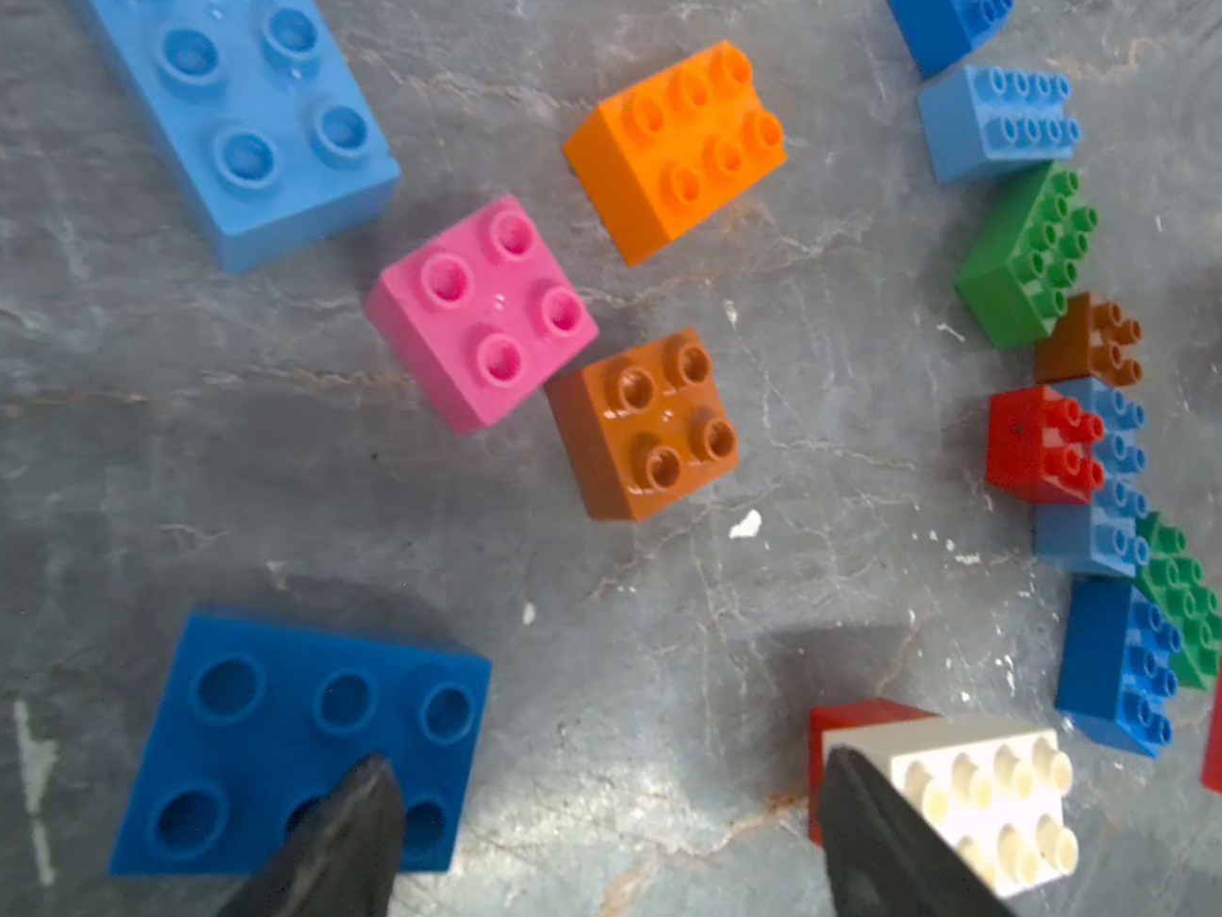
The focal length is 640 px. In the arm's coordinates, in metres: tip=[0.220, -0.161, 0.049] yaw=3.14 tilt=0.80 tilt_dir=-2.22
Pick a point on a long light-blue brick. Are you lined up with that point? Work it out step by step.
Long light-blue brick: at (196, 35)
Where the gripper would land, going straight down: (499, 704)
Error right in the picture ≈ -0.060 m
Error up in the picture ≈ 0.104 m
Picture right, in the arm's axes = (cos(yaw), sin(yaw)) = (cos(3.14), sin(3.14)) = (-1.000, 0.002)
Picture up, in the arm's axes = (-sin(yaw), cos(yaw)) = (-0.002, -1.000)
Move = error right * picture right + error up * picture up = -0.060 * (-1.000, 0.002) + 0.104 * (-0.002, -1.000) = (0.060, -0.104) m
New position = tip + move = (0.220, -0.161) + (0.060, -0.104) = (0.280, -0.265) m
Length of the move = sqrt(0.060^2 + (-0.104)^2) = 0.120 m
Lined up (within 0.02 m)? 0.120 >= 0.02, so no
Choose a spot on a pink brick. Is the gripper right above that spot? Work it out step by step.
Pink brick: at (481, 310)
Where the gripper would land, going straight down: (499, 704)
Error right in the picture ≈ -0.012 m
Error up in the picture ≈ 0.071 m
Picture right, in the arm's axes = (cos(yaw), sin(yaw)) = (cos(3.14), sin(3.14)) = (-1.000, 0.002)
Picture up, in the arm's axes = (-sin(yaw), cos(yaw)) = (-0.002, -1.000)
Move = error right * picture right + error up * picture up = -0.012 * (-1.000, 0.002) + 0.071 * (-0.002, -1.000) = (0.012, -0.071) m
New position = tip + move = (0.220, -0.161) + (0.012, -0.071) = (0.232, -0.232) m
Length of the move = sqrt(0.012^2 + (-0.071)^2) = 0.072 m
Lined up (within 0.02 m)? 0.072 >= 0.02, so no
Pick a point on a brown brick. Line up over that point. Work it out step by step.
Brown brick: at (644, 424)
Where the gripper would land, going straight down: (499, 704)
Error right in the picture ≈ 0.024 m
Error up in the picture ≈ 0.053 m
Picture right, in the arm's axes = (cos(yaw), sin(yaw)) = (cos(3.14), sin(3.14)) = (-1.000, 0.002)
Picture up, in the arm's axes = (-sin(yaw), cos(yaw)) = (-0.002, -1.000)
Move = error right * picture right + error up * picture up = 0.024 * (-1.000, 0.002) + 0.053 * (-0.002, -1.000) = (-0.024, -0.053) m
New position = tip + move = (0.220, -0.161) + (-0.024, -0.053) = (0.196, -0.214) m
Length of the move = sqrt((-0.024)^2 + (-0.053)^2) = 0.058 m
Already lined up (within 0.02 m)? 0.058 >= 0.02, so no
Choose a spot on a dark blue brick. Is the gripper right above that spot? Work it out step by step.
Dark blue brick: at (253, 726)
Where the gripper would land, going straight down: (499, 704)
Error right in the picture ≈ -0.046 m
Error up in the picture ≈ 0.008 m (measured parallel to the ground, though from here the point appears below the landing spot)
Picture right, in the arm's axes = (cos(yaw), sin(yaw)) = (cos(3.14), sin(3.14)) = (-1.000, 0.002)
Picture up, in the arm's axes = (-sin(yaw), cos(yaw)) = (-0.002, -1.000)
Move = error right * picture right + error up * picture up = -0.046 * (-1.000, 0.002) + 0.008 * (-0.002, -1.000) = (0.046, -0.008) m
New position = tip + move = (0.220, -0.161) + (0.046, -0.008) = (0.266, -0.169) m
Length of the move = sqrt(0.046^2 + (-0.008)^2) = 0.047 m
Lined up (within 0.02 m)? 0.047 >= 0.02, so no
